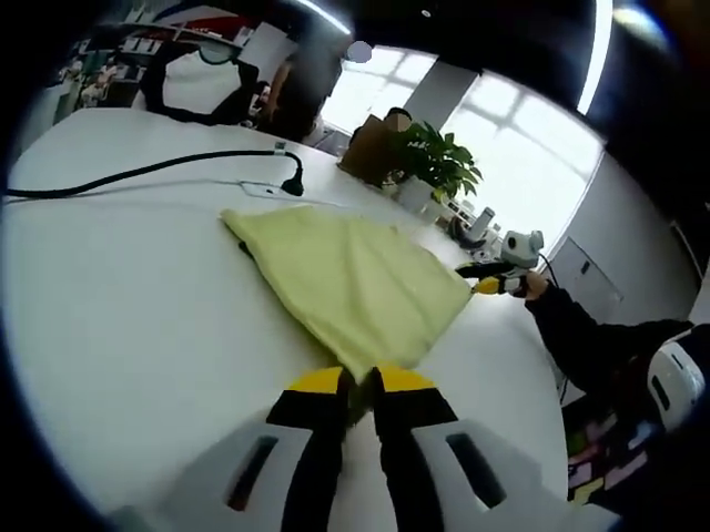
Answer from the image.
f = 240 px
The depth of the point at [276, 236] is 0.18 m.
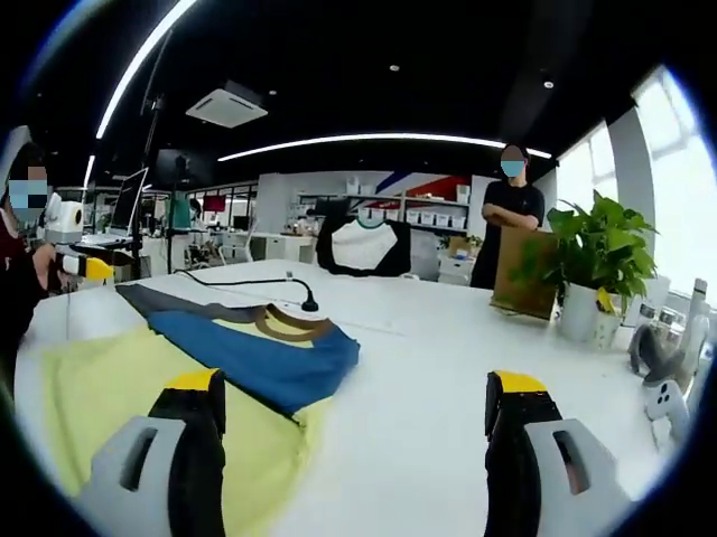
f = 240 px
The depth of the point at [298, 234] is 4.40 m.
